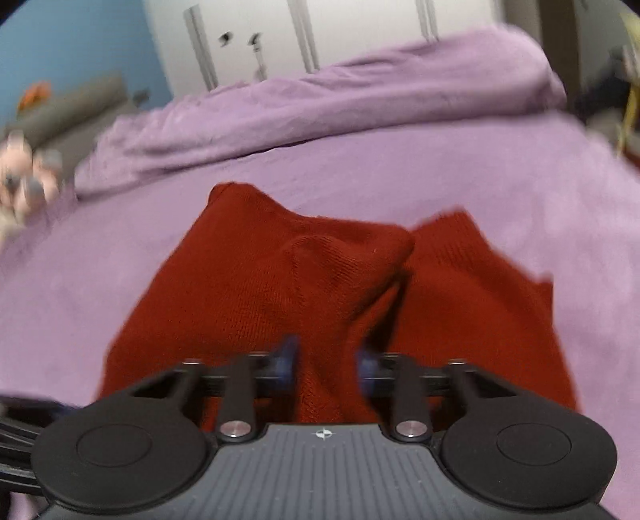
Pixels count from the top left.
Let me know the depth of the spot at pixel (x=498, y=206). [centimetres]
26.4 cm.
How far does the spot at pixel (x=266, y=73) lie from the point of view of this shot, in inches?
67.0 in.
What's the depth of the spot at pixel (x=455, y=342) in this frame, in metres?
0.145 m.
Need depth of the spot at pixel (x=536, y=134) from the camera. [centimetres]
39.7 cm.
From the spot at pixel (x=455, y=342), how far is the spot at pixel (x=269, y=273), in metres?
0.116 m.
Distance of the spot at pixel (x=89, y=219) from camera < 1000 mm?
Yes.
